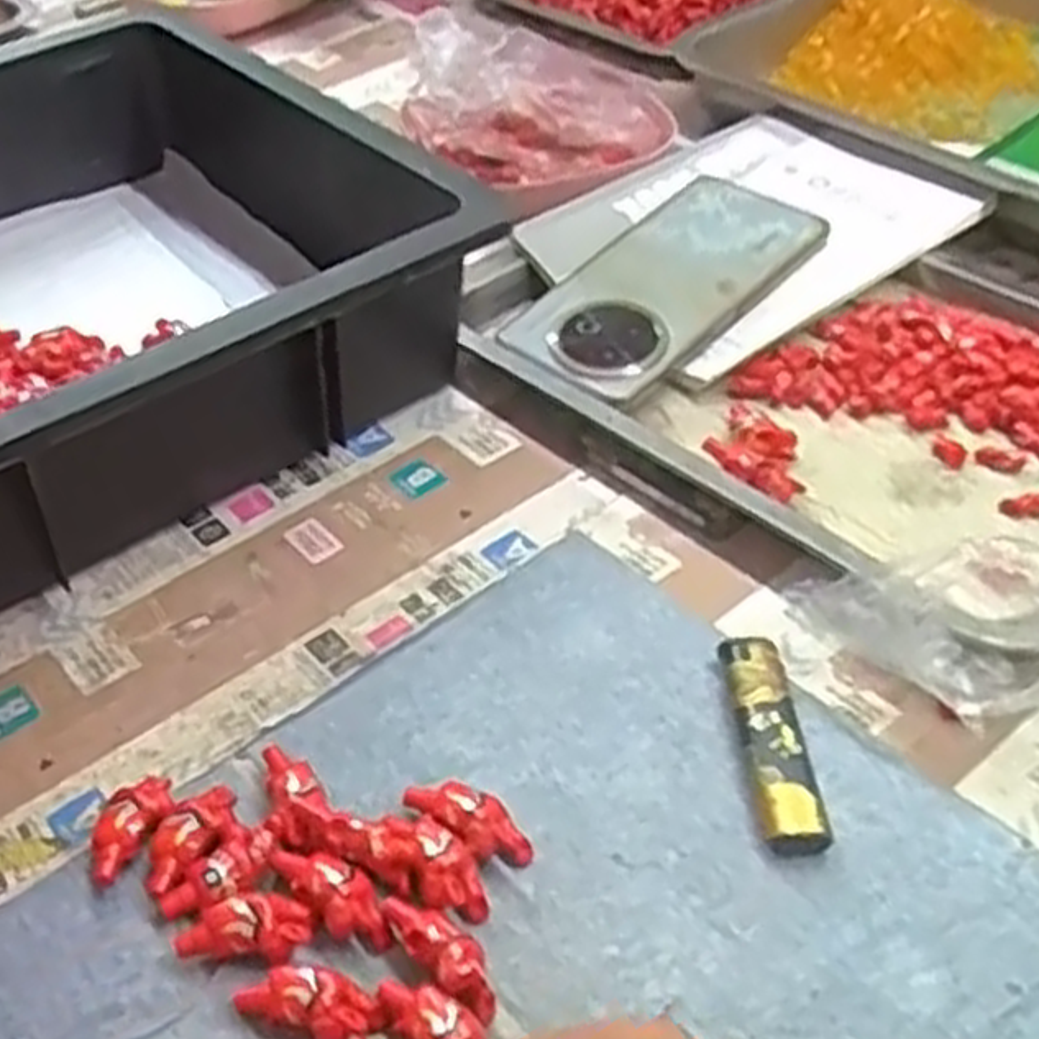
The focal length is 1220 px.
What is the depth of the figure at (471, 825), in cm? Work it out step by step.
Edges: (415, 785), (527, 866)
Real size parallel to the image plane ≈ 4.3 cm
Size in the image = √((527 - 415)² + (866 - 785)²) = 138 px
Distance from the camera = focal length · real size / size in the image = 1220 · 4.3 / 138 = 38.0 cm
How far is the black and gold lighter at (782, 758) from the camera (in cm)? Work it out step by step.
Edges: (739, 638), (803, 855)
Real size parallel to the image plane ≈ 7.4 cm
Size in the image = √((803 - 739)² + (855 - 638)²) = 226 px
Distance from the camera = focal length · real size / size in the image = 1220 · 7.4 / 226 = 39.9 cm
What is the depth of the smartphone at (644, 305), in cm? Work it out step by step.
Edges: (498, 339), (828, 227)
Real size parallel to the image plane ≈ 16.2 cm
Size in the image = √((828 - 498)² + (339 - 227)²) = 348 px
Distance from the camera = focal length · real size / size in the image = 1220 · 16.2 / 348 = 56.8 cm
